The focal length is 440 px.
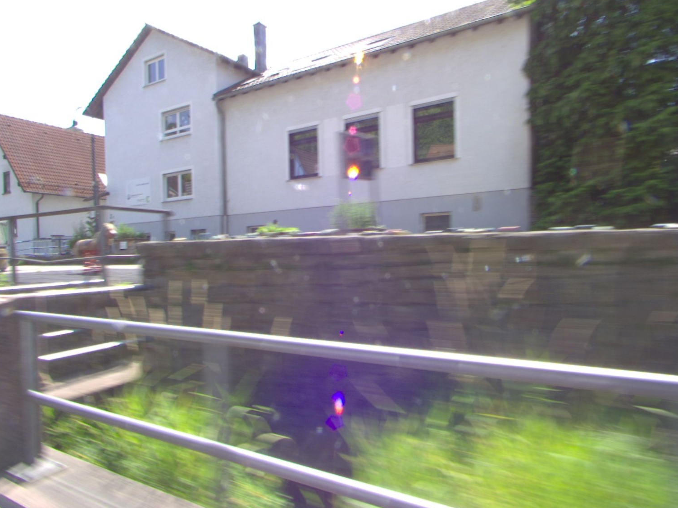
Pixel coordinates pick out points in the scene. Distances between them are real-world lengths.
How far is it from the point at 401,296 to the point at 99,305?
3291mm

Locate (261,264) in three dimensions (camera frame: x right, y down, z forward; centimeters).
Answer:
(-73, 10, 421)

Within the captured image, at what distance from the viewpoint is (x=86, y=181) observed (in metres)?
28.6

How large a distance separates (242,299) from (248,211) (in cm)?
1406

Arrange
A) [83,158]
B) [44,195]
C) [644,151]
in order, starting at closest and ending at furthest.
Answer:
[644,151] → [44,195] → [83,158]

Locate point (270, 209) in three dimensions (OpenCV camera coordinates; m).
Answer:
(-2.67, -1.64, 17.27)

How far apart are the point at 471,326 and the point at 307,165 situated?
20.6 metres

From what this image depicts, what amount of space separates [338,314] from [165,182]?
60.7ft

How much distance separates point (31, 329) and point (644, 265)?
185 inches

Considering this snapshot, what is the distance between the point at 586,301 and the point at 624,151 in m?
7.53

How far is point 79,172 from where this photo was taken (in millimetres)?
28863

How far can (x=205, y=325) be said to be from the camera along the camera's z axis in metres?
4.28

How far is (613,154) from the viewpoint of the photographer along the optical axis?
10530 mm

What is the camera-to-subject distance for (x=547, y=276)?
3852 mm

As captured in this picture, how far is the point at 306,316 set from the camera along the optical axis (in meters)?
4.15

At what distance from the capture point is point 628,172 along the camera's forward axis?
32.4ft

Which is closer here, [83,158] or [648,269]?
[648,269]

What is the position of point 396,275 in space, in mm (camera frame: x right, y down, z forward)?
(523, 185, 4028)

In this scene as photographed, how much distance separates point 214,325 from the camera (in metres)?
4.28

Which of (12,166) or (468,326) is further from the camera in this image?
(12,166)

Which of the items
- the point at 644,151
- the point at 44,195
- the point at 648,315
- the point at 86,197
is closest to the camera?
the point at 648,315

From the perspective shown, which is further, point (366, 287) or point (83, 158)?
point (83, 158)

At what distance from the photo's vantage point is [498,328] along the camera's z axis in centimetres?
384
